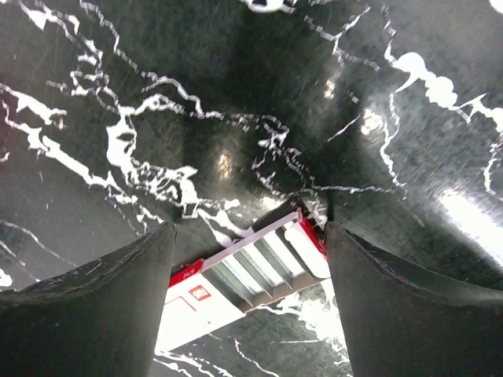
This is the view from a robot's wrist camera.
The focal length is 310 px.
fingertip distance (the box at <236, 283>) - 37 millimetres
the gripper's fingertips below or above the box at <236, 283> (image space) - above
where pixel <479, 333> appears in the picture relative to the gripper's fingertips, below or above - below
